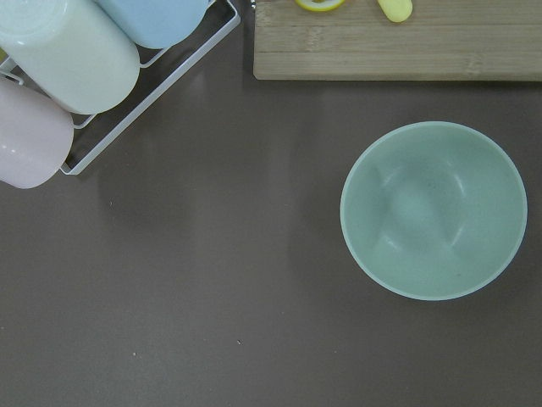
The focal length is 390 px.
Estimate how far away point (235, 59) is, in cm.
37.4
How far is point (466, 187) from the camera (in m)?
0.339
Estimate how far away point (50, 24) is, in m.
0.230
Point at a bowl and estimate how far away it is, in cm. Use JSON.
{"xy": [434, 199], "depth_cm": 35.1}
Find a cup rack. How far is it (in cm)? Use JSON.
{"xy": [164, 65], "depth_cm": 38.1}
